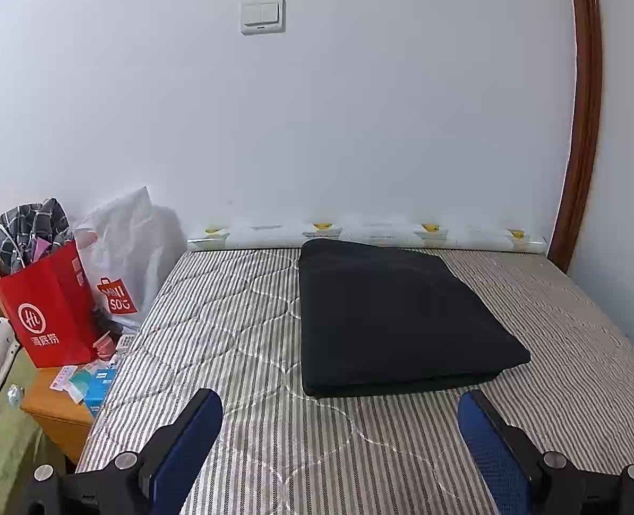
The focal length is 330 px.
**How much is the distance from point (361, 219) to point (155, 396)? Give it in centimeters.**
55 centimeters

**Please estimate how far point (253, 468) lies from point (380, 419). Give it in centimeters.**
15 centimeters

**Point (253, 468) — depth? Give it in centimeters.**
26 centimeters

